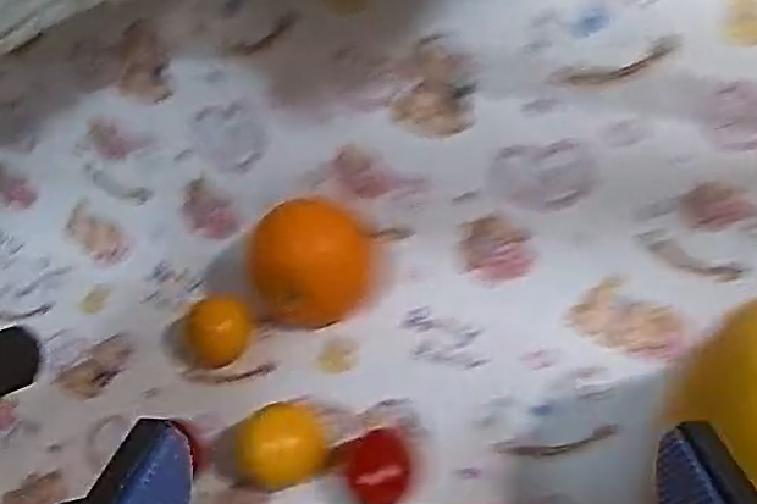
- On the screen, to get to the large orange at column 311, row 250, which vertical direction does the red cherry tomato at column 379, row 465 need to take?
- up
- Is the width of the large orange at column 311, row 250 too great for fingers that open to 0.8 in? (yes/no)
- yes
